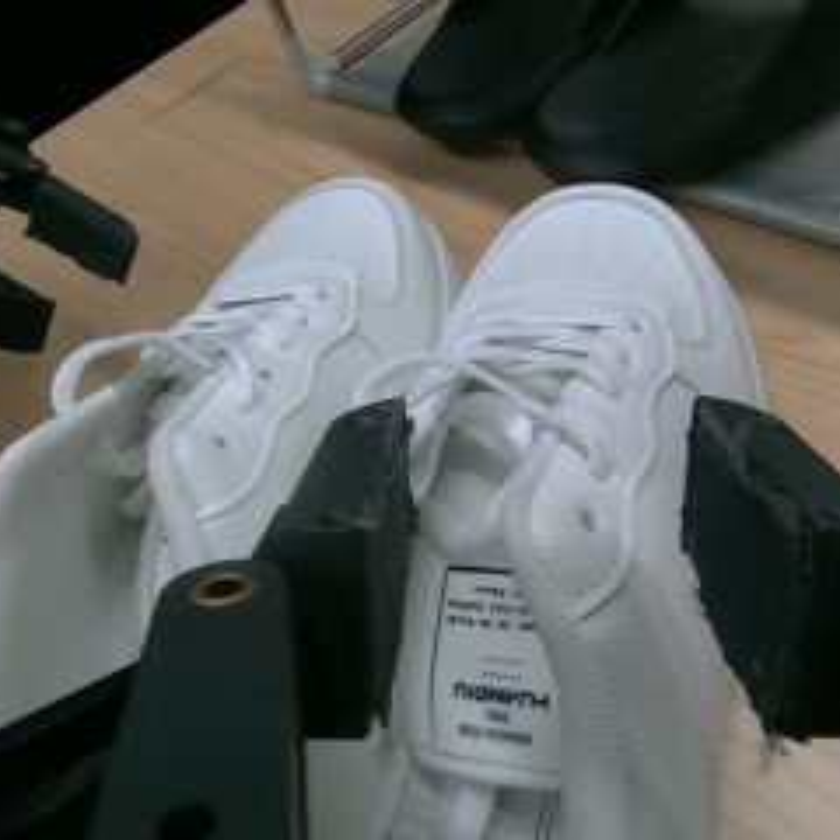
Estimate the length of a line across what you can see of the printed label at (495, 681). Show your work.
True span ≈ 4.0 cm
Edge pixels: (495, 572), (495, 761)
Span in the image = 761 − 572 = 189 px
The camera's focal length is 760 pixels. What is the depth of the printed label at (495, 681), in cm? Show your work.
Depth = focal length × true span / span in the image = 760 × 4.0 / 189 = 16.1 cm
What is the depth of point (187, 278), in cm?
37.5
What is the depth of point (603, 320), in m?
0.20
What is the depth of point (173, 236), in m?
0.40
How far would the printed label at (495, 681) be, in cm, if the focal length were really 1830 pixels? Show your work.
Depth = focal length × true span / span in the image = 1830 × 4.0 / 189 = 38.7 cm
